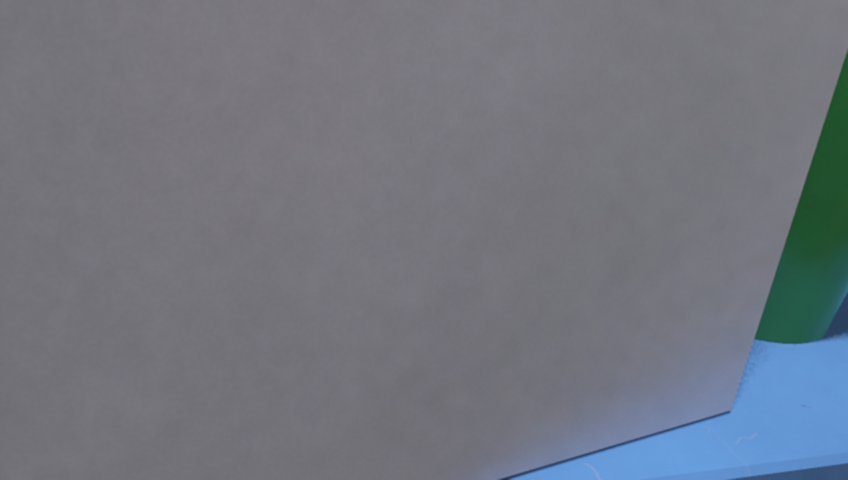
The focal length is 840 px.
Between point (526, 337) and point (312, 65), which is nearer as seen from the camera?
point (312, 65)

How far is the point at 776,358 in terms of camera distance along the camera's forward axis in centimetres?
29.0

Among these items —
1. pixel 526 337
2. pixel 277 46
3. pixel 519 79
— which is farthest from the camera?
pixel 526 337

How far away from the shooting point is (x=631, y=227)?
7.57 inches

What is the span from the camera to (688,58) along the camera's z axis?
0.181m

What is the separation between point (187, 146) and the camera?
0.419ft

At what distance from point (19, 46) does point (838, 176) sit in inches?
9.72

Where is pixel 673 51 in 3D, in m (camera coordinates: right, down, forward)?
(0.053, -0.040, 0.178)

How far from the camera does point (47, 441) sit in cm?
13.3

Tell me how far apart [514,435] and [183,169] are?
0.106 meters

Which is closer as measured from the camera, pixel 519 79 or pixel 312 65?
pixel 312 65

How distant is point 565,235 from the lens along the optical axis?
0.181 m

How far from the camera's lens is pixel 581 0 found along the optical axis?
0.159m

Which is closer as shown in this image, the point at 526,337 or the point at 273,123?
the point at 273,123

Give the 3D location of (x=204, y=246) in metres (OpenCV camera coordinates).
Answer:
(-0.035, 0.001, 0.136)

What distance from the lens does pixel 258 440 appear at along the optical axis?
6.16 inches

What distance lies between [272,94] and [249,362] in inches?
1.89

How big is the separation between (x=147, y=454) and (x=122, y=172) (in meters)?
0.051

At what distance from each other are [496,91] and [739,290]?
0.356 feet

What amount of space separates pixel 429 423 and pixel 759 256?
0.346 feet

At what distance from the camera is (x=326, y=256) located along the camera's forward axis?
0.149m

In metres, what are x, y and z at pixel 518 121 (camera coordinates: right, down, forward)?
(0.018, -0.023, 0.162)

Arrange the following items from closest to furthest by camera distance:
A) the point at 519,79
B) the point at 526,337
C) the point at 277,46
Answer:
1. the point at 277,46
2. the point at 519,79
3. the point at 526,337
